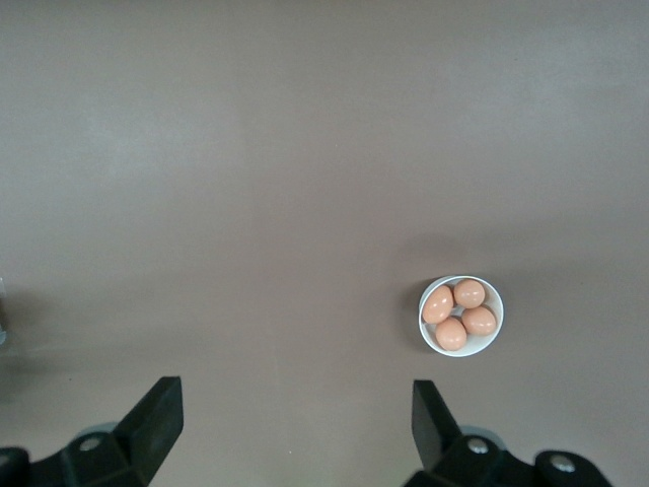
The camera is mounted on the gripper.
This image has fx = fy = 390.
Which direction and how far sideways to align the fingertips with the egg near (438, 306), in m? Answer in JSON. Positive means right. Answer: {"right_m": 0.168}
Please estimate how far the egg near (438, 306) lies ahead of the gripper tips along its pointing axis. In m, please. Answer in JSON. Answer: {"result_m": 0.370}
